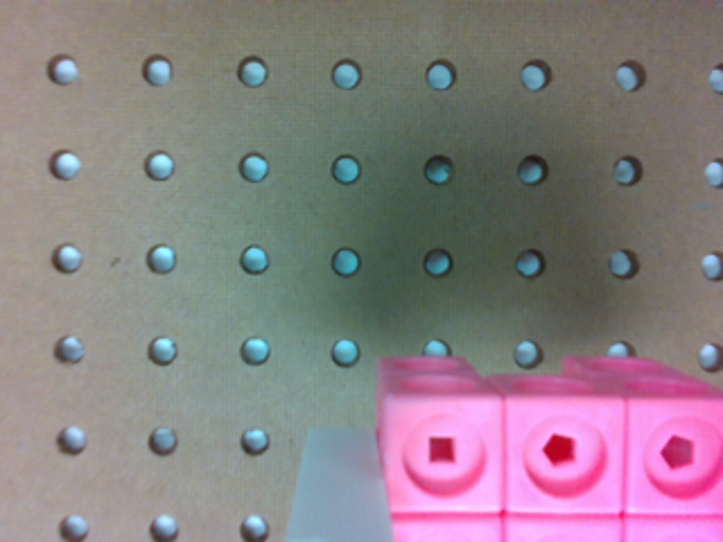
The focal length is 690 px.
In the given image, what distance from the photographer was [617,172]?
0.626 ft

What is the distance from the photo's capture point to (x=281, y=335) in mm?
191

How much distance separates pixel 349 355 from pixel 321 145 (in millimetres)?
58

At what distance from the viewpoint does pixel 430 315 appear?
191 mm

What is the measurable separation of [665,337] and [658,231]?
2.9 centimetres

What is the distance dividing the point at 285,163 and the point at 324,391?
64mm

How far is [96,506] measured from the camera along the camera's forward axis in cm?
19.4

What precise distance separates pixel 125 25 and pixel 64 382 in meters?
0.098

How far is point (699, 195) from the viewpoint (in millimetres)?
189

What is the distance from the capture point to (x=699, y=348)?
192 mm

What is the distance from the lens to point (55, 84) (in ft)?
0.610

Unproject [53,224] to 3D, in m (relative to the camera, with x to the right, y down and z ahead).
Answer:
(-0.084, -0.012, 0.188)

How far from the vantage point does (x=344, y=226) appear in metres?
0.189

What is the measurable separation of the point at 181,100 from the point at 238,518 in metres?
0.116

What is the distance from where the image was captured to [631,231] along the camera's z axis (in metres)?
0.190

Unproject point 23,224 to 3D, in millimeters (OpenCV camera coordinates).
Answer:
(-92, -12, 188)

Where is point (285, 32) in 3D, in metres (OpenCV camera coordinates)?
(-0.021, -0.063, 0.185)

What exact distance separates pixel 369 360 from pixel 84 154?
9.5 centimetres
